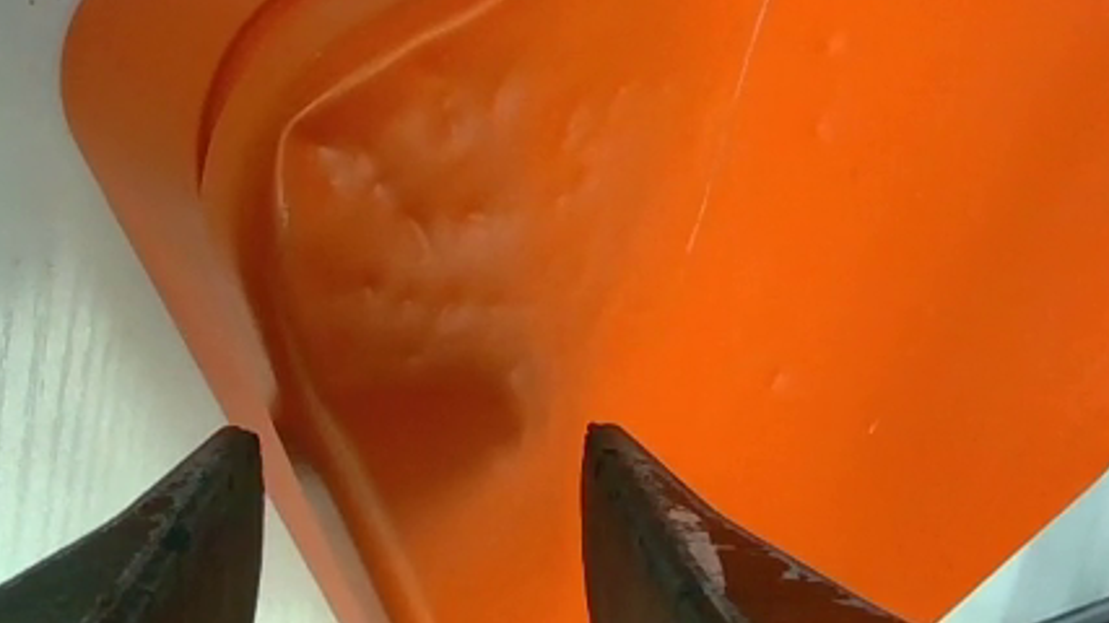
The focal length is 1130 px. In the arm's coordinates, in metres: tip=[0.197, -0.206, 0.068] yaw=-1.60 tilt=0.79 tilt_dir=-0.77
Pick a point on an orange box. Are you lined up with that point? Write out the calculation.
Orange box: pixel (640, 110)
Going straight down, the gripper lands at: (418, 450)
Error right in the picture ≈ 0.026 m
Error up in the picture ≈ 0.044 m
Picture right, in the arm's axes = (cos(yaw), sin(yaw)) = (cos(-1.60), sin(-1.60)) = (-0.029, -1.000)
Picture up, in the arm's axes = (-sin(yaw), cos(yaw)) = (1.000, -0.029)
Move = error right × picture right + error up × picture up = 0.026 × (-0.029, -1.000) + 0.044 × (1.000, -0.029) = (0.043, -0.027) m
Target = tip + move = (0.197, -0.206) + (0.043, -0.027) = (0.240, -0.233) m
Distance to move = √(0.043² + (-0.027)²) = 0.051 m
Lined up (within 0.02 m)? 0.051 ≥ 0.02, so no
